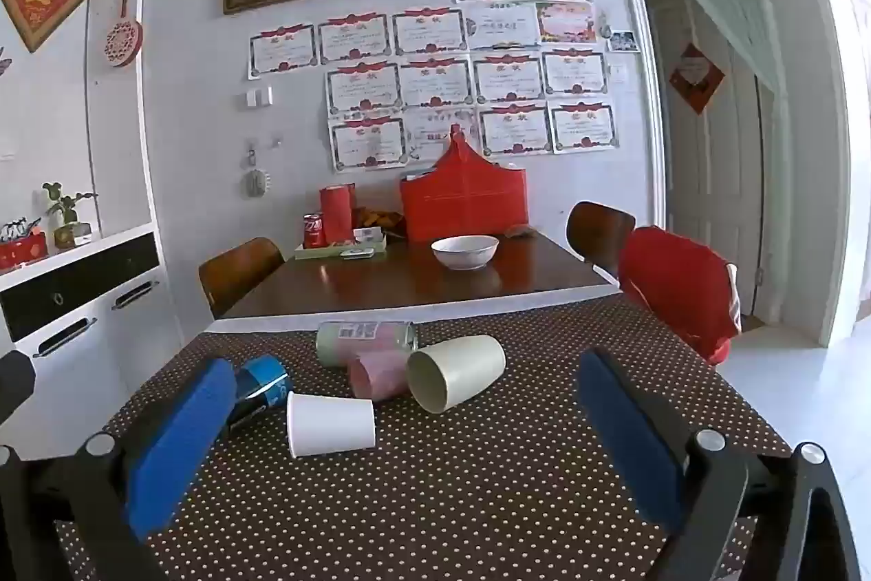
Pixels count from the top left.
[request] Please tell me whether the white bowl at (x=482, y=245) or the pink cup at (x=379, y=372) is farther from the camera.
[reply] the white bowl
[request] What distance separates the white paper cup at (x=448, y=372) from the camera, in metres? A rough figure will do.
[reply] 0.44 metres
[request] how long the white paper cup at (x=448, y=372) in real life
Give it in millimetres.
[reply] 122 millimetres
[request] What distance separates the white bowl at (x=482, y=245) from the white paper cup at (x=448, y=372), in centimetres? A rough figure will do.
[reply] 69 centimetres
